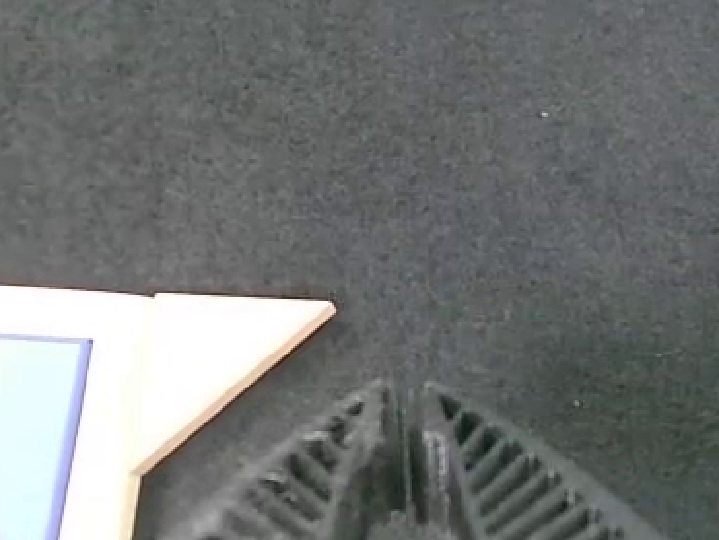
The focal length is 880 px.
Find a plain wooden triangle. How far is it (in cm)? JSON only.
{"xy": [224, 350], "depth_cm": 17.4}
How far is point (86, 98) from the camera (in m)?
0.194
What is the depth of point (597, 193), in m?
0.197
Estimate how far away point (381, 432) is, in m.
0.124
